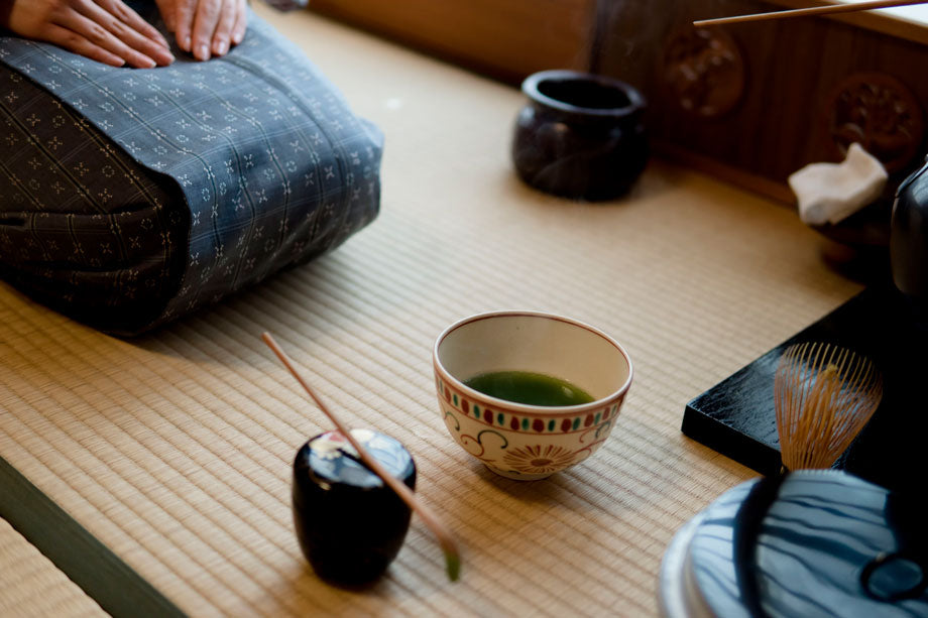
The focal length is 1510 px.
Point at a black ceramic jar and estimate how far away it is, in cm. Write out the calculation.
Location: (349, 506)
Edges: (349, 585), (353, 429)
Apparent span = sqrt((353 - 349)^2 + (585 - 429)^2) = 156 px
Real span: about 8.2 cm
Depth = focal length * real span / apparent span = 1510 * 8.2 / 156 = 79.4 cm
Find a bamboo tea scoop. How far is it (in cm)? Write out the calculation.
Location: (380, 470)
Edges: (261, 335), (459, 573)
Apparent span = sqrt((459 - 261)^2 + (573 - 335)^2) = 310 px
Real span: about 15.7 cm
Depth = focal length * real span / apparent span = 1510 * 15.7 / 310 = 76.5 cm
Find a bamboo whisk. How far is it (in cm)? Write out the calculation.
Location: (822, 402)
Edges: (798, 469), (841, 348)
Apparent span = sqrt((841 - 798)^2 + (469 - 348)^2) = 128 px
Real span: about 8.0 cm
Depth = focal length * real span / apparent span = 1510 * 8.0 / 128 = 94.4 cm
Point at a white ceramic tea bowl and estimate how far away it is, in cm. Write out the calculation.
Location: (524, 422)
Edges: (435, 376), (622, 400)
Apparent span = sqrt((622 - 435)^2 + (400 - 376)^2) = 189 px
Real span: about 11.2 cm
Depth = focal length * real span / apparent span = 1510 * 11.2 / 189 = 89.5 cm
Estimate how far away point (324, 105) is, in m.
1.099
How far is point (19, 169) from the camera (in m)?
0.995
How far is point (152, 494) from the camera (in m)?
0.889
